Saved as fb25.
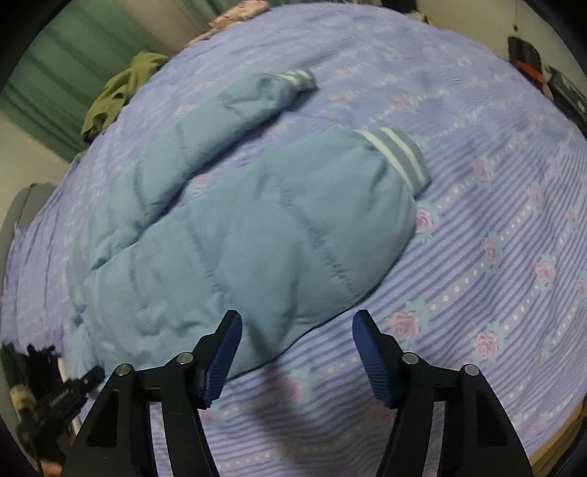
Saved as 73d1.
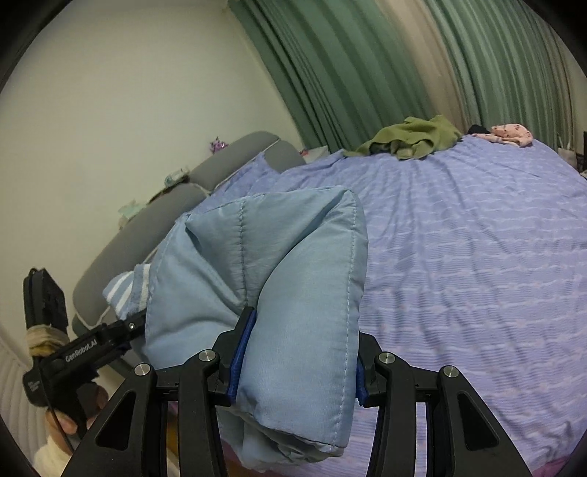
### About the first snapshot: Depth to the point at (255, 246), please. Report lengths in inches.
5.1 inches

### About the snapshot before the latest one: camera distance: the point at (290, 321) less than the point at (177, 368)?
no

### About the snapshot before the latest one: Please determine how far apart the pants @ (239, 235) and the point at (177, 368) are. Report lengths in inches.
3.4 inches

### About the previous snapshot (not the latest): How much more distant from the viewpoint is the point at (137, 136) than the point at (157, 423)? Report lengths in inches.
6.9 inches

